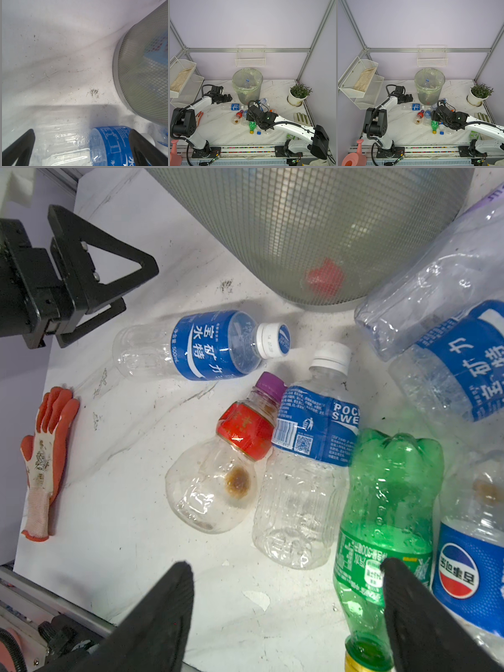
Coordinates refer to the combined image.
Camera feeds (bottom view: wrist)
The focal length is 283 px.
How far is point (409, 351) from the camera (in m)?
0.194
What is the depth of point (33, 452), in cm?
46.0
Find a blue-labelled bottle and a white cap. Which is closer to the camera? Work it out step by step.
Blue-labelled bottle: at (497, 561), depth ~ 14.9 cm
White cap: at (331, 356), depth ~ 22.4 cm
Compare the depths: 14.9 < 22.4
Answer: blue-labelled bottle
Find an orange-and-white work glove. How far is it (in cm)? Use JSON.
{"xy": [46, 447], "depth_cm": 44.2}
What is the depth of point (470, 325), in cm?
17.0
